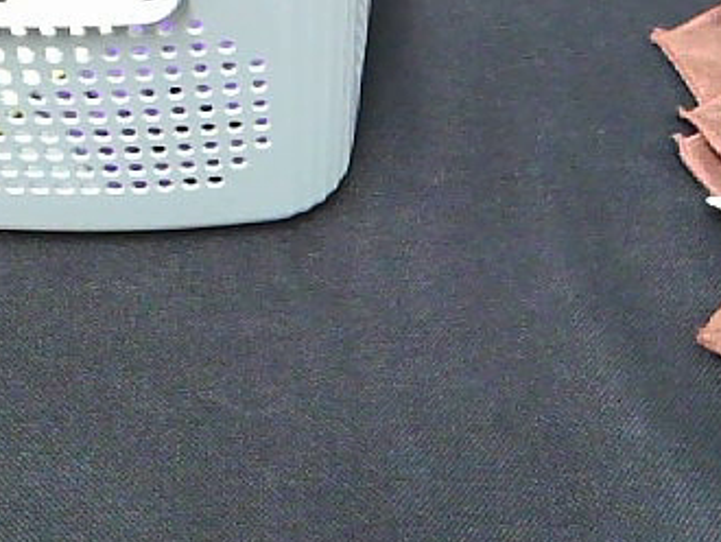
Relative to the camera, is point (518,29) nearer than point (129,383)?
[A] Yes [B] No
[B]

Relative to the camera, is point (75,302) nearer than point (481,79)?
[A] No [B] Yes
[B]

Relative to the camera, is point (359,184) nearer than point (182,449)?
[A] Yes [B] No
[B]

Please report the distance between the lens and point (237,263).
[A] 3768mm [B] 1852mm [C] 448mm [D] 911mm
[C]

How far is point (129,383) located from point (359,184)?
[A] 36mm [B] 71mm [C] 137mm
[C]

